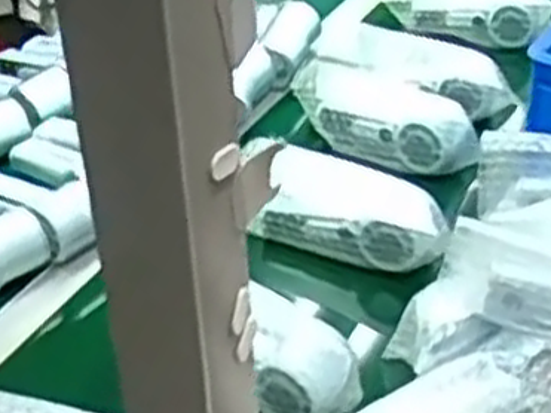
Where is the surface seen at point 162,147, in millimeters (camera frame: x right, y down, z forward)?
(-34, -18, 323)

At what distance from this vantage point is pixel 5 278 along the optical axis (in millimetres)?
900

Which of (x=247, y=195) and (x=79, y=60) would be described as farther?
(x=247, y=195)

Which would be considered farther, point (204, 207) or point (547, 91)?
point (547, 91)

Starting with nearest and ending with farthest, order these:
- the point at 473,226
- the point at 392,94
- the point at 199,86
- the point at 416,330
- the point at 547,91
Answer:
the point at 199,86, the point at 473,226, the point at 416,330, the point at 547,91, the point at 392,94

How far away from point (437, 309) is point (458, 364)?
5.6cm

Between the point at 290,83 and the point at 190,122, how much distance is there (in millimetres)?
812

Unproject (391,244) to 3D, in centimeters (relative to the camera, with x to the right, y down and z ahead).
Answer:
(10.0, 3.3, 89.5)

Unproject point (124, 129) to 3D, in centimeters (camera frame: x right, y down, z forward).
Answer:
(-4.6, -2.3, 32.7)

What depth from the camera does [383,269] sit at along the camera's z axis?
0.916 m

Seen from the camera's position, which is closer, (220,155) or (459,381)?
(220,155)

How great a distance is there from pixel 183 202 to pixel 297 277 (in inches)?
25.57

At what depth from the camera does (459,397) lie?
0.701 m

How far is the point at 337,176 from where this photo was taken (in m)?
0.934

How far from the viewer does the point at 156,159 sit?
32.6 cm

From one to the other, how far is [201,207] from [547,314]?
441 mm

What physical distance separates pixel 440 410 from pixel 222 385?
33.9 cm

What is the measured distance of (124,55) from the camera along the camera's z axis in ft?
1.024

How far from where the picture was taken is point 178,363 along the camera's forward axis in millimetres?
373

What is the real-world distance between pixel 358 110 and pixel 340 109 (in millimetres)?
21

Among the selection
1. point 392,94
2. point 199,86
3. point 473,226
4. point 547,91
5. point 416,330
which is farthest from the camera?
point 392,94

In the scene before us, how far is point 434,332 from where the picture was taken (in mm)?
749

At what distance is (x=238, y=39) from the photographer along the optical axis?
0.335m
